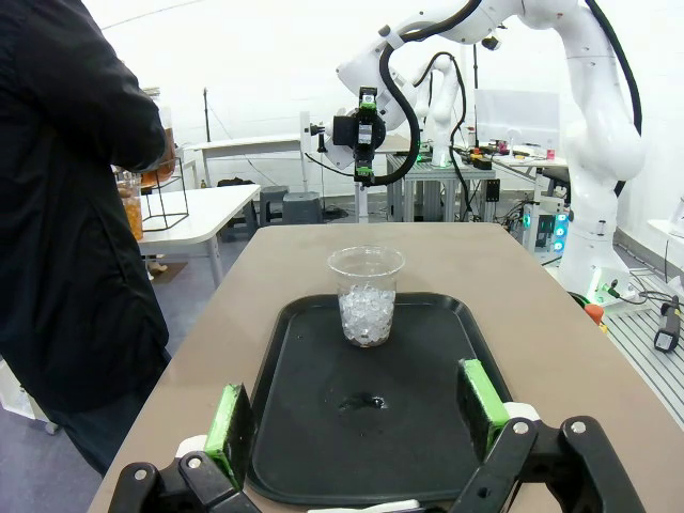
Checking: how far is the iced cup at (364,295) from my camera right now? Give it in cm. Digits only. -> 43.0
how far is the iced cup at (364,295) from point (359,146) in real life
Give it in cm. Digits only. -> 27.9
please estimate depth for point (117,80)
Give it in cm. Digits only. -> 37.6
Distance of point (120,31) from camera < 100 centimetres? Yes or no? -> No
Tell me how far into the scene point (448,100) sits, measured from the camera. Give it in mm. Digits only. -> 2200
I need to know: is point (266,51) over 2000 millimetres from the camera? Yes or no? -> Yes
